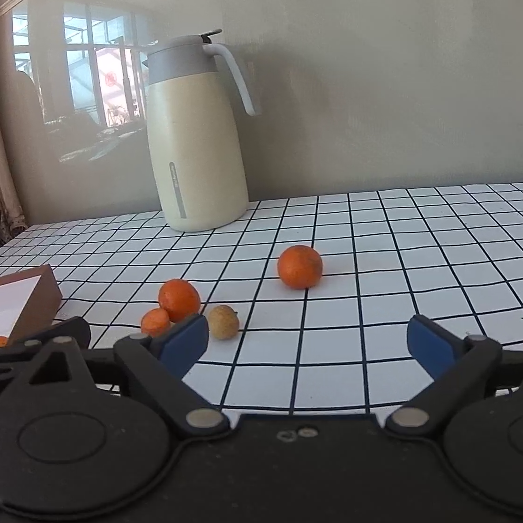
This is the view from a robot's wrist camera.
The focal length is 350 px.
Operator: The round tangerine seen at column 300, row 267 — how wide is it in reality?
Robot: About 4.2 centimetres, judging by the image.
